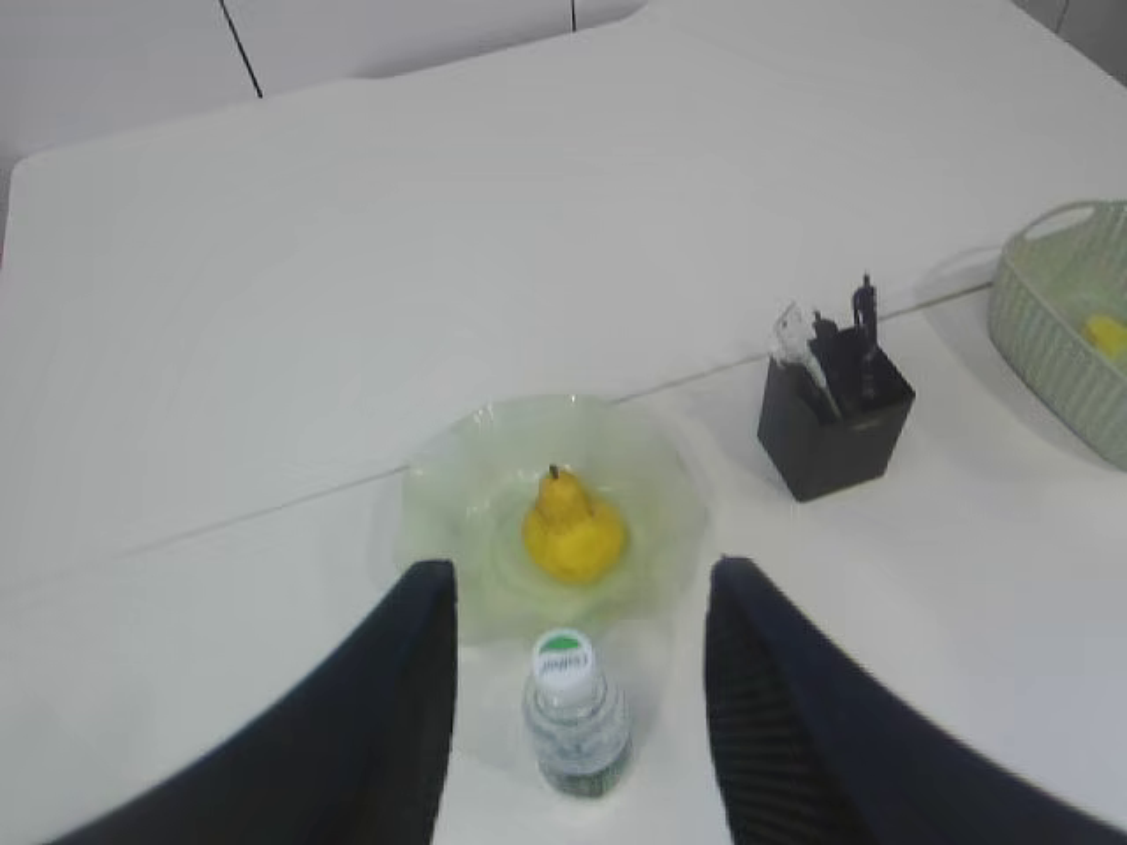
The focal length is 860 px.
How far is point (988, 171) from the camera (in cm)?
88.1
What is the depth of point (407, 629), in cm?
9.6
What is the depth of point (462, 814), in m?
0.55
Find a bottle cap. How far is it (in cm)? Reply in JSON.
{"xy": [566, 669], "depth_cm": 41.7}
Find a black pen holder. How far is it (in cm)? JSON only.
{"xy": [823, 453], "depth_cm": 61.0}
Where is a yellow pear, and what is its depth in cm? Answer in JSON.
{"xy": [573, 532], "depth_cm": 59.2}
